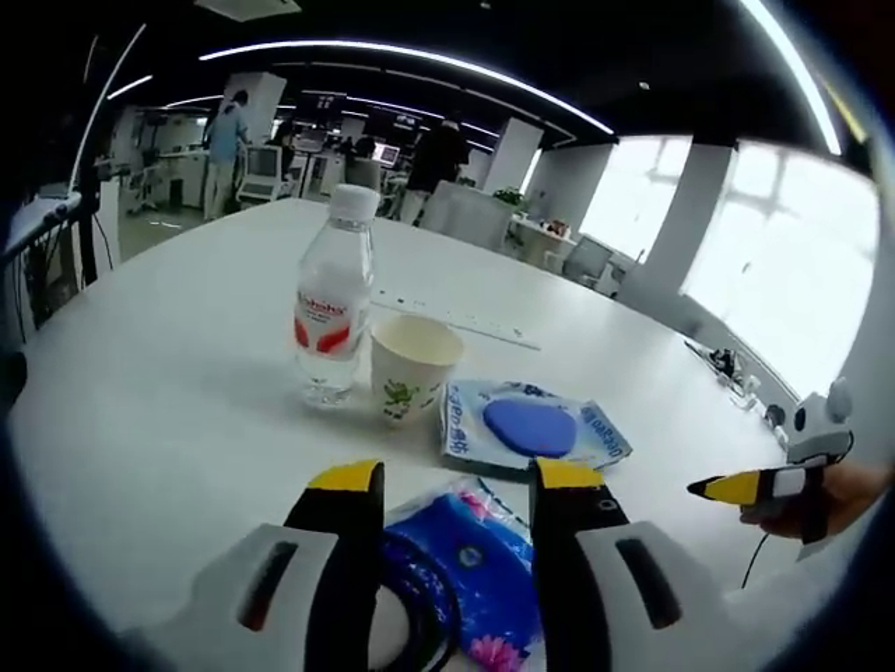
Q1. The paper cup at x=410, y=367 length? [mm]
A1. 87 millimetres

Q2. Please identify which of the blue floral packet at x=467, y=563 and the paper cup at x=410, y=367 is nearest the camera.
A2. the blue floral packet

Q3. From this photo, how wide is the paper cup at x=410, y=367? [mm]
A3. 62 millimetres

